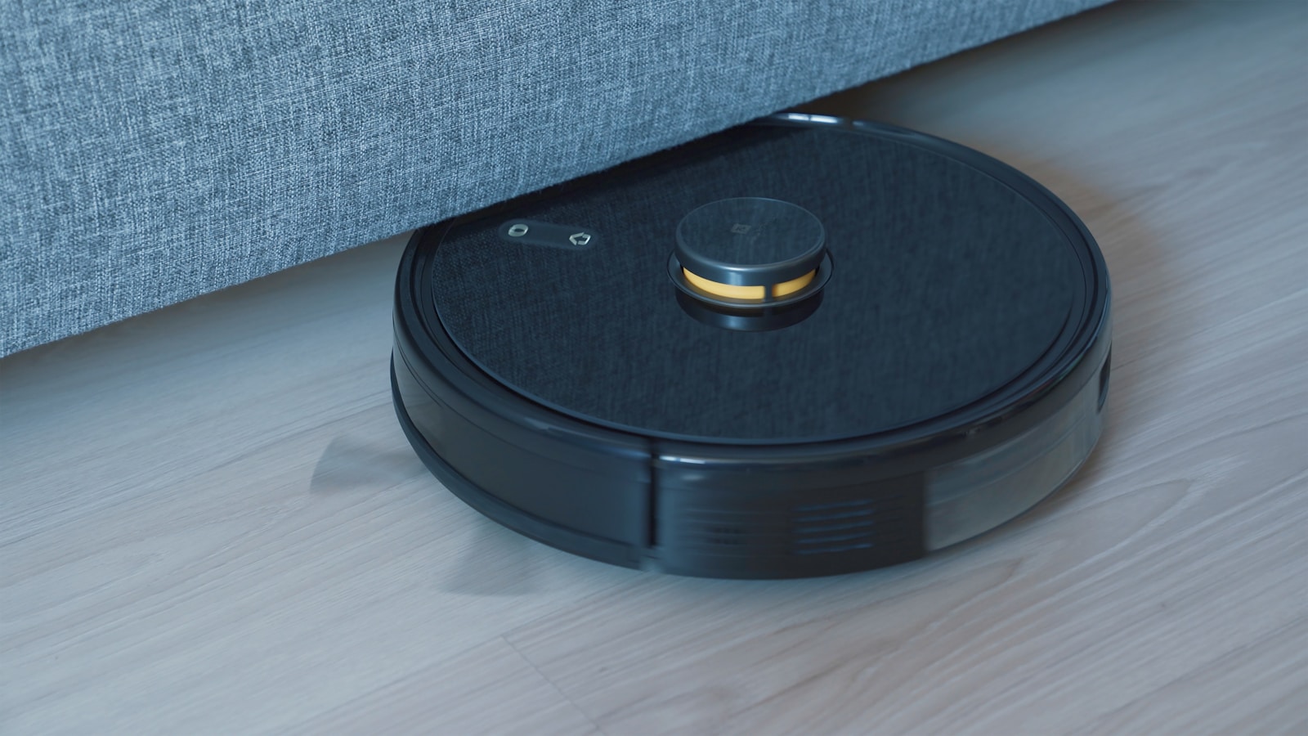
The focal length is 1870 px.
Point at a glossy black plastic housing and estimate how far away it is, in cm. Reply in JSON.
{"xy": [749, 476], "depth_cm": 83.2}
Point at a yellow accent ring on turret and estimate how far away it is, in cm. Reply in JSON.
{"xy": [749, 289], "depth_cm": 92.4}
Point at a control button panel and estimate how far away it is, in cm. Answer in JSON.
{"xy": [548, 235], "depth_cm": 100.6}
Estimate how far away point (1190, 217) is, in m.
1.141
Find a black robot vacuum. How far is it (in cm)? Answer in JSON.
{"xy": [758, 354], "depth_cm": 89.7}
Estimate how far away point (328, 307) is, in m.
1.105
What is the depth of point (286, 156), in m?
0.950
